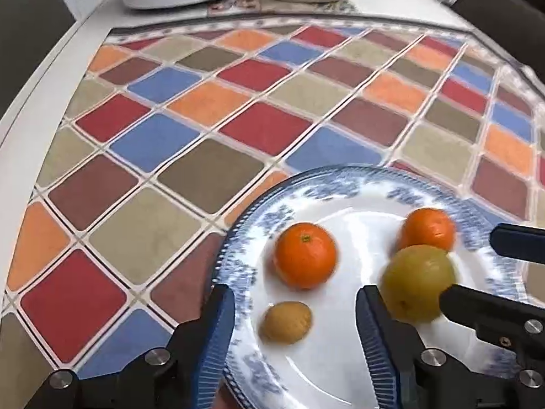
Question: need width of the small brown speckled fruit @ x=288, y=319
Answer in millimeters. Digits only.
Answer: 28

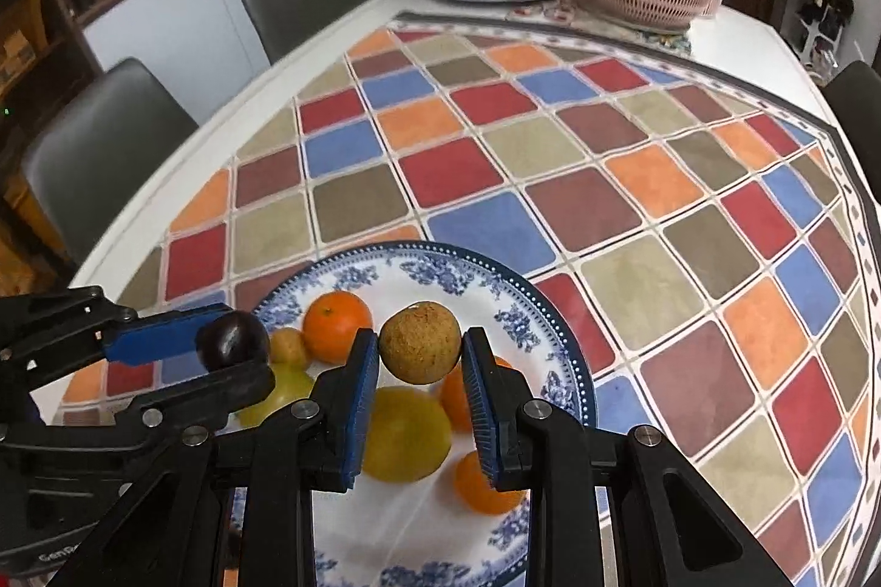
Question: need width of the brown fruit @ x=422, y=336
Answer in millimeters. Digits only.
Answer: 27

